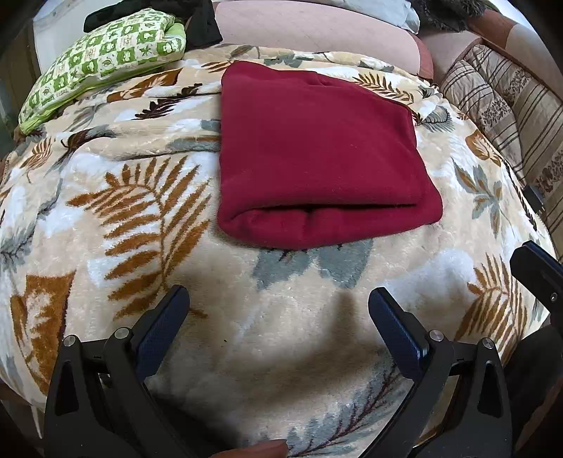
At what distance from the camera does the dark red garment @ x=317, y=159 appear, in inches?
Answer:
Maybe 5.3 inches.
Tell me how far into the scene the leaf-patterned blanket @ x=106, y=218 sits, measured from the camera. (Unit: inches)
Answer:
Looks like 5.8 inches.
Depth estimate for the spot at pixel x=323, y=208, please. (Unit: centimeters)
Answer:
About 14.0 centimeters from the camera.
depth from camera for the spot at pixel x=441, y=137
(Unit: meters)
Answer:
It's 0.275 meters away.
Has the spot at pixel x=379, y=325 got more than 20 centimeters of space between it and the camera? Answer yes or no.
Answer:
No
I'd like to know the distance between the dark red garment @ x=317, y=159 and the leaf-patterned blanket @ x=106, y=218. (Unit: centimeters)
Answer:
Best guess: 18.1 centimeters.
